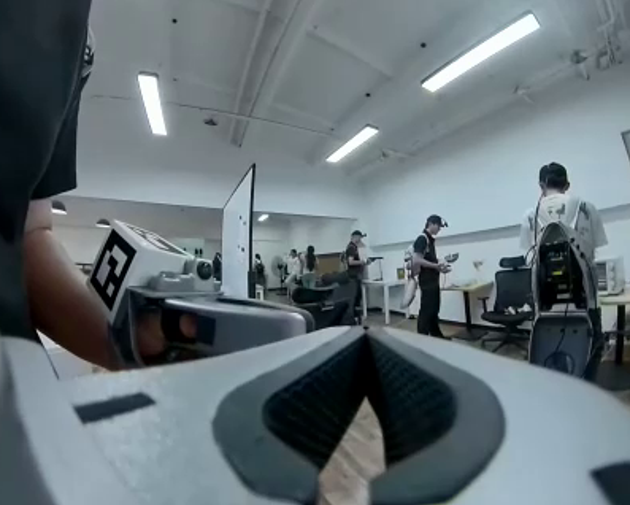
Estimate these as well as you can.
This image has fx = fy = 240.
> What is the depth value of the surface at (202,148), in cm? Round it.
426
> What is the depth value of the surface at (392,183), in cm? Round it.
450
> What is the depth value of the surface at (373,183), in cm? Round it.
503
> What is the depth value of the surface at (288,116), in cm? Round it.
371
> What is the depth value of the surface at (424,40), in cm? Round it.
186
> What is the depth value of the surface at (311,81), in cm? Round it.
286
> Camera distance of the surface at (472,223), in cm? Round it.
304
